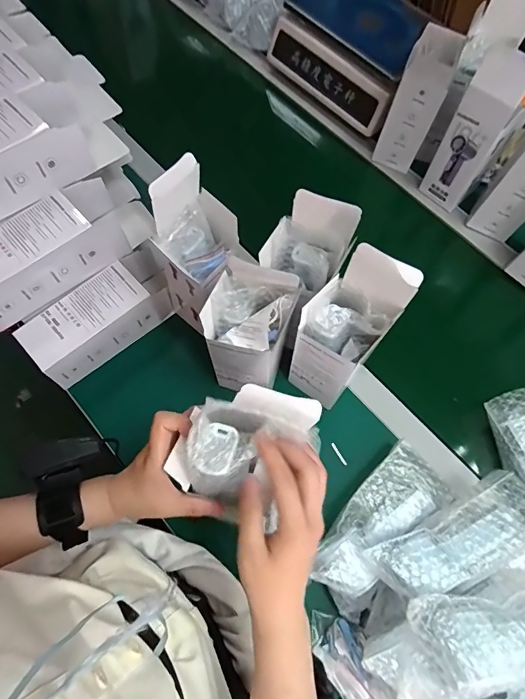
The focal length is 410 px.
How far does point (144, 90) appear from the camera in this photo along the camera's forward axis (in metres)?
1.196

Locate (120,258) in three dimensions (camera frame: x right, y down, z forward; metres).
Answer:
(-0.194, -0.125, 0.569)

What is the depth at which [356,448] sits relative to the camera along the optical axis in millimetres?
552

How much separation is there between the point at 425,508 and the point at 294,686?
0.265 meters

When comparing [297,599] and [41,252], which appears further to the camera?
[41,252]

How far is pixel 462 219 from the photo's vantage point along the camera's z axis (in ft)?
2.355

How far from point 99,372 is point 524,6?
0.785 metres

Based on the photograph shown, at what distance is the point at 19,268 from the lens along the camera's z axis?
0.474 m

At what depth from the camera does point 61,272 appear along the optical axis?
1.688 ft

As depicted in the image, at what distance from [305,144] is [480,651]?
923 millimetres

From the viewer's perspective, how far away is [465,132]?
0.603m

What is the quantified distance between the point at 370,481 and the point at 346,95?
0.664 m

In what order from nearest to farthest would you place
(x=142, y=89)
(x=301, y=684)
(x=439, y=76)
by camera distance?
(x=301, y=684) < (x=439, y=76) < (x=142, y=89)

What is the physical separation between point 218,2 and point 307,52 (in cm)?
25.1

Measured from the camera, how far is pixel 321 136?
35.36 inches

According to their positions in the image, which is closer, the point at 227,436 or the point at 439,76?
the point at 227,436

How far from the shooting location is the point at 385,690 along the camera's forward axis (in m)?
0.415

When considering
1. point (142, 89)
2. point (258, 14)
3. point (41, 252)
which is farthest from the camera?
point (142, 89)

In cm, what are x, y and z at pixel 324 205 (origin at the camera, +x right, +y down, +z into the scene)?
(6.2, -14.4, 41.3)

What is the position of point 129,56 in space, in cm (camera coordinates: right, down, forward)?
(-36.2, -79.8, 113.1)

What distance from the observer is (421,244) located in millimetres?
867

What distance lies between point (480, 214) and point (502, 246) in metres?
0.068

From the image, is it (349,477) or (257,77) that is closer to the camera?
(349,477)
